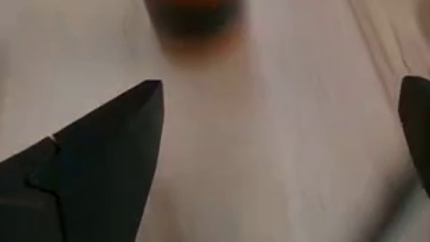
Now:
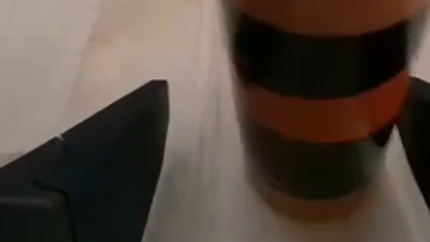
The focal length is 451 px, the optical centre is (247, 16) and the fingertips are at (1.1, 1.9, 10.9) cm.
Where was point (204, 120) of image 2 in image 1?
[125, 15]
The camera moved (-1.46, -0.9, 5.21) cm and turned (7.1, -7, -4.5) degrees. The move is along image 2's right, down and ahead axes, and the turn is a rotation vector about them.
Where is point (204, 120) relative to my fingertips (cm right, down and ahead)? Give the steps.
In image 1: (125, 15)
Lens distortion: small
Without the rotation = (125, 15) rotated by (-7.1, 7, 4.5) degrees = (180, 63)
Parallax in y = 63 - 120 = -57 px
Pixels from centre = 63 - 16 = 47 px
Depth = (focal length * move down - pixels from centre * move ahead) / parallax = (451 * (-0.9) - 47 * 5.21) / (-57) = (-405.9 - 244.87) / (-57) = -650.77 / (-57) = 11.4 cm
Right of the camera = (x - centre x) * depth / focal length = (204 - 247) * 11.4 / 451 = -1.1 cm
Down from the camera = (y - centre y) * depth / focal length = (120 - 16) * 11.4 / 451 = 2.6 cm
From the fingertips = (right, down, depth) - fingertips = (-1.1, 2.6, 11.4) - (1.1, 1.9, 10.9) = (-2.2, 0.7, 0.5) cm
Between the fingers? maybe
